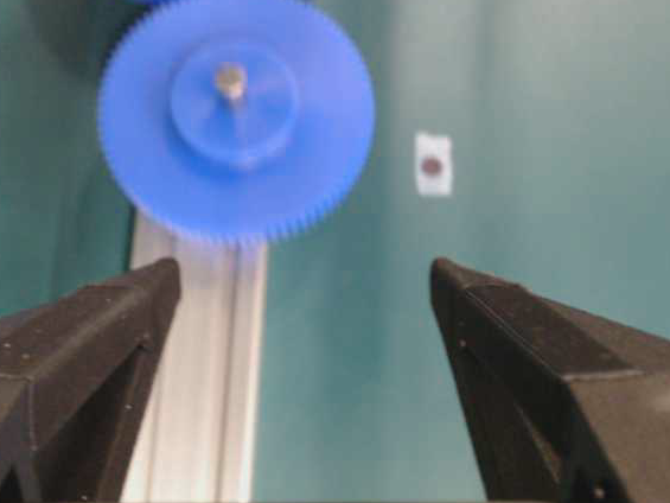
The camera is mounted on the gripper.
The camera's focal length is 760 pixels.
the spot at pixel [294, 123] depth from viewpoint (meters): 0.33
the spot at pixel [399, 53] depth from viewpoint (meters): 0.40
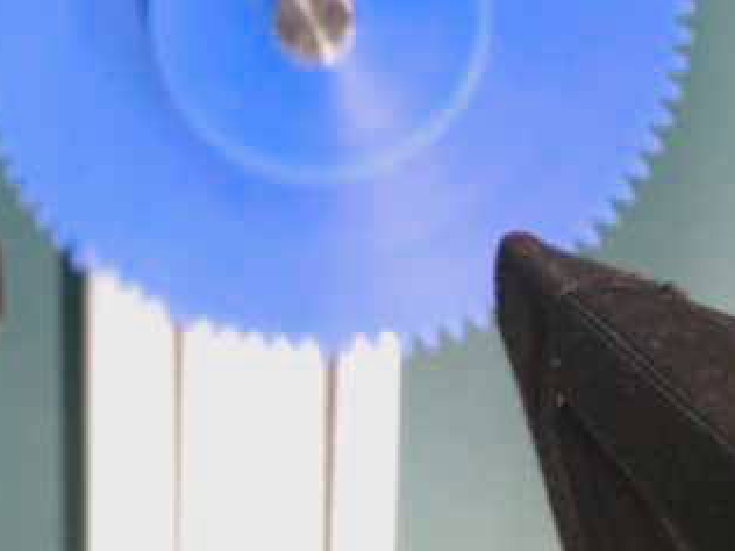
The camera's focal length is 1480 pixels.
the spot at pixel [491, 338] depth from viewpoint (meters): 0.31
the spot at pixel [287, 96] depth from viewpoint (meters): 0.24
